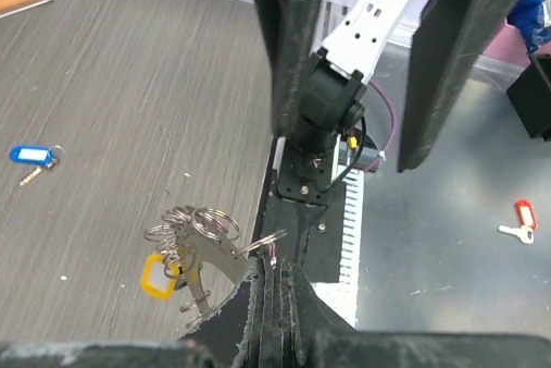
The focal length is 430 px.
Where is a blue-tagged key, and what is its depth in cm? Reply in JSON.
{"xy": [37, 156], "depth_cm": 50.2}
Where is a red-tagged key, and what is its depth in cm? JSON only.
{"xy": [525, 210], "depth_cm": 62.1}
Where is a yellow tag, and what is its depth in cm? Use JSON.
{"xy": [155, 284], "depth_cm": 47.1}
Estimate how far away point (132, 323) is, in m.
0.449
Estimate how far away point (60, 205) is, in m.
0.488
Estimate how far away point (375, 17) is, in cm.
44.4
